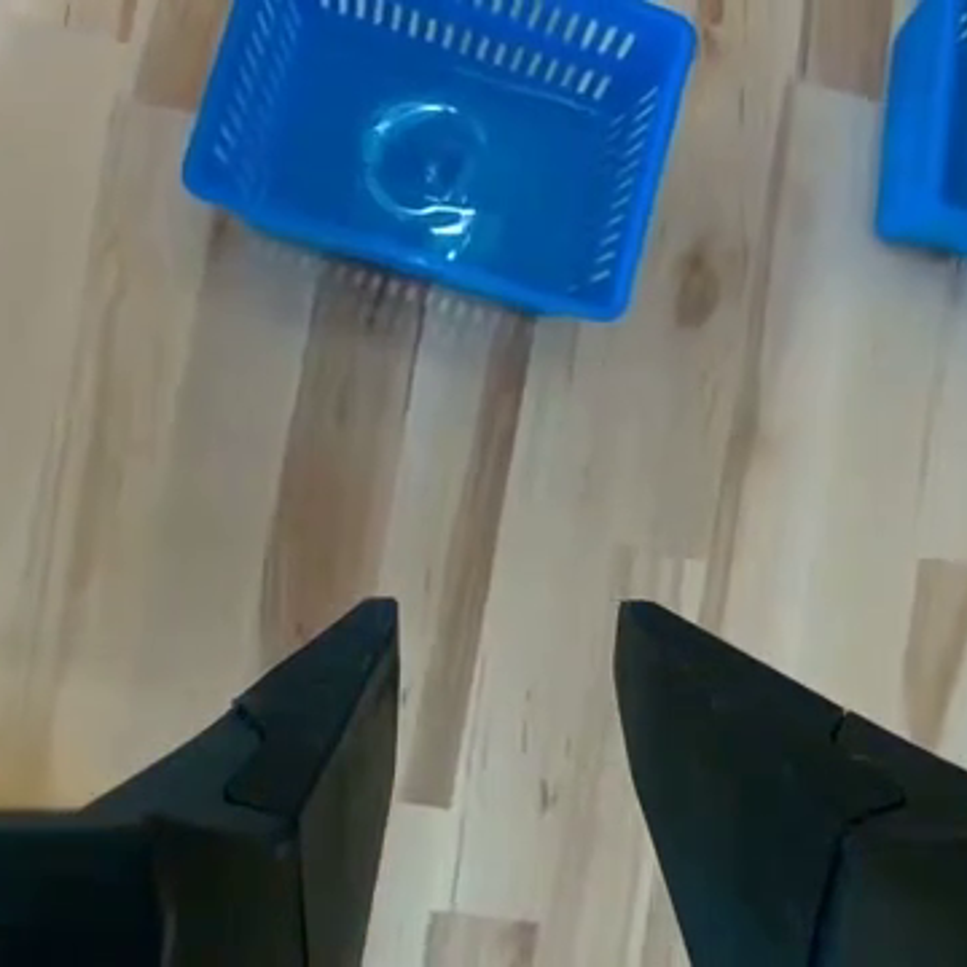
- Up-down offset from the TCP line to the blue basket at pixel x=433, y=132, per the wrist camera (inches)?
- 3in up in the tool frame.
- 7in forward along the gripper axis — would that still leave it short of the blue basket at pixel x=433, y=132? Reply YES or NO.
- YES
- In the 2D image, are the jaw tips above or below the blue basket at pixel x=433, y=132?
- The jaw tips appear below the blue basket at pixel x=433, y=132 in the 2D image.
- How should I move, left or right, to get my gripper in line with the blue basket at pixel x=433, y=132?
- Left, no doubt.
